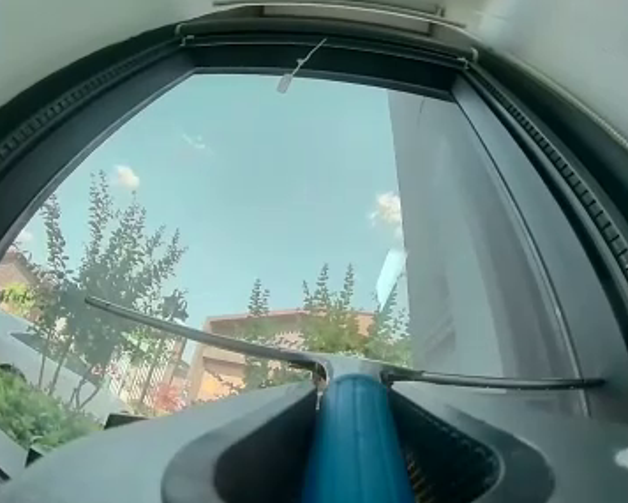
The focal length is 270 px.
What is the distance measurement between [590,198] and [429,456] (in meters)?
0.26

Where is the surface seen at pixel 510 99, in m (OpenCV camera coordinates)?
(0.281, -0.228, 0.298)

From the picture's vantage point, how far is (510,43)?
37.7 cm

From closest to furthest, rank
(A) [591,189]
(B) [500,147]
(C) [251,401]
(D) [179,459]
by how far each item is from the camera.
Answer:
(D) [179,459] → (C) [251,401] → (A) [591,189] → (B) [500,147]

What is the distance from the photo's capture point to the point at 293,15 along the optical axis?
0.95 metres

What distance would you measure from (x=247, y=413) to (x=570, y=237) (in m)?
0.28

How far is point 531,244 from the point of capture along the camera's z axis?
238 mm

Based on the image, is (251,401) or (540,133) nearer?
(251,401)

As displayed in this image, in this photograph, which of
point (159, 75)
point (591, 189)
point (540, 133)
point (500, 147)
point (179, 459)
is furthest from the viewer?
point (159, 75)

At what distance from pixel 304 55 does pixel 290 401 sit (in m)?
0.64

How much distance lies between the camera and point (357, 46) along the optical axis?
46.8 centimetres

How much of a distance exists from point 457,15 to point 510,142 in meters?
0.78

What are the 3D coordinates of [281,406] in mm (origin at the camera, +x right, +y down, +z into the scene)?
(-10, 45, 72)

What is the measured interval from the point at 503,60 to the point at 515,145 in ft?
0.86

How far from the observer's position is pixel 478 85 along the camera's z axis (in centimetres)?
38.6

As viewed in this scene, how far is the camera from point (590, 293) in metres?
0.15

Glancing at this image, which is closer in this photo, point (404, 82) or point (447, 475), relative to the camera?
point (447, 475)

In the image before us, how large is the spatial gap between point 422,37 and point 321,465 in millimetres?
691

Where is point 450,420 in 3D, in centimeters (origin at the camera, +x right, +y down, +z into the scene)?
(3.6, 4.7, 6.0)

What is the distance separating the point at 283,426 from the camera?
7.0 cm

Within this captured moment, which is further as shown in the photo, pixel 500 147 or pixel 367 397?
pixel 500 147

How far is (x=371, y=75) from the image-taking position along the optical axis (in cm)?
53.2

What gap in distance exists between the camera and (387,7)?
56.1 cm
